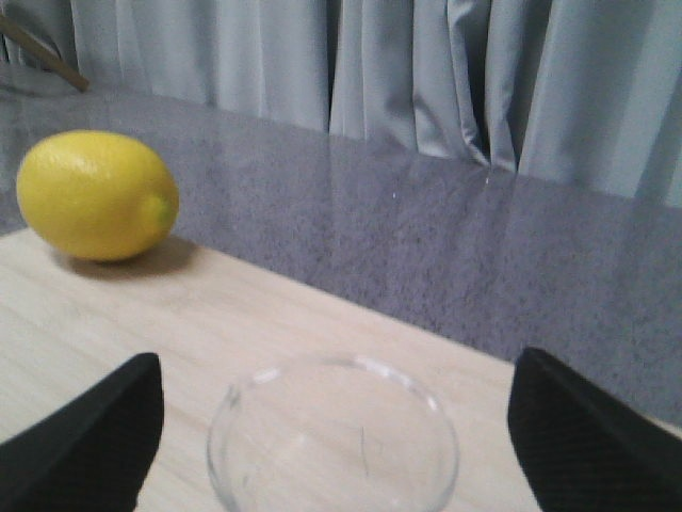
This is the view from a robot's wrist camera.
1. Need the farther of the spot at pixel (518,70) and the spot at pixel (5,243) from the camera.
The spot at pixel (518,70)
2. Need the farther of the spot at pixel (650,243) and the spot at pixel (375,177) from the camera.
The spot at pixel (375,177)
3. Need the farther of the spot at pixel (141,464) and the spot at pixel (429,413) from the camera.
The spot at pixel (429,413)
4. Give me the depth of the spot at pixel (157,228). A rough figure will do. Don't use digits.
Twenty-seven centimetres
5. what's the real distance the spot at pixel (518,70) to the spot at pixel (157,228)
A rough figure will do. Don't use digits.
Thirty-seven centimetres
